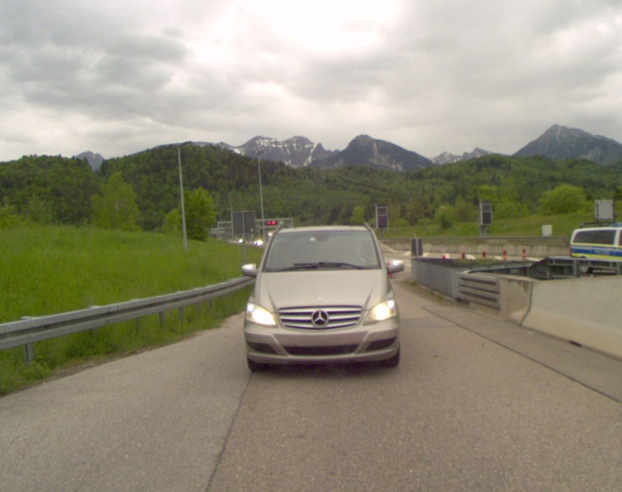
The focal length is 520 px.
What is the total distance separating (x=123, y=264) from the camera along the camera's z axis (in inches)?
658

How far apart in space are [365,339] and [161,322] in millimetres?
5972

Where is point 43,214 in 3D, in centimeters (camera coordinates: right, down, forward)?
(-1898, -224, 3806)

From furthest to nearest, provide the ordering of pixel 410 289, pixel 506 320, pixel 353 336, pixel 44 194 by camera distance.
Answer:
pixel 44 194 → pixel 410 289 → pixel 506 320 → pixel 353 336

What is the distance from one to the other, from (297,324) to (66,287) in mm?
8749

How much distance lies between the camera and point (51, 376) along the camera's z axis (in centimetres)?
732

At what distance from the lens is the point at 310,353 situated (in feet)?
18.5

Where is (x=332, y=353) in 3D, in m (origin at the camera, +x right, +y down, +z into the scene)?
(0.25, 1.17, 5.62)

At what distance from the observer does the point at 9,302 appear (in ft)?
32.9

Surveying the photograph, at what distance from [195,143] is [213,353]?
20779 millimetres

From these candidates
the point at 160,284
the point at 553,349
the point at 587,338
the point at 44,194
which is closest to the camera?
the point at 587,338

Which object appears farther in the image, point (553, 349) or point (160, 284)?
point (160, 284)

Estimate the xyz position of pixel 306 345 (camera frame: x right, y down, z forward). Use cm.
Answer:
(-2, 109, 567)

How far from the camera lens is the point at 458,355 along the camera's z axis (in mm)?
7506

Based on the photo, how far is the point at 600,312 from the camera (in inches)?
271

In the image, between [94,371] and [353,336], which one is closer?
[353,336]

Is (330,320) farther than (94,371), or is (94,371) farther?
(94,371)

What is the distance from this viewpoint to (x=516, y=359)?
7119mm

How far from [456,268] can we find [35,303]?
10804mm

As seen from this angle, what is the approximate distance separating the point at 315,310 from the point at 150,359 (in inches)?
147

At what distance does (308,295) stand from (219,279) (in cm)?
1278

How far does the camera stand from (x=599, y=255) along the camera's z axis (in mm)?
19259

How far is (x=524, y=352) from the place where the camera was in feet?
24.7
